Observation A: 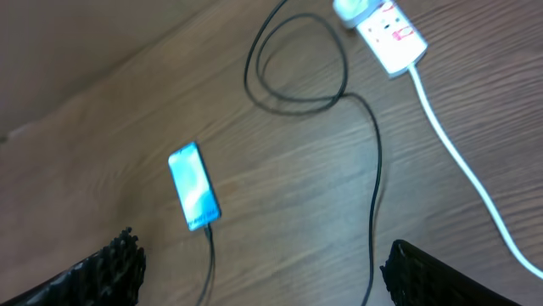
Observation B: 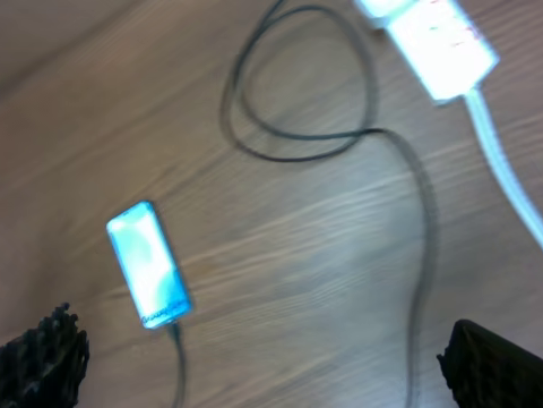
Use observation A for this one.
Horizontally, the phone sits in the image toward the left.
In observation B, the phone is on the left.
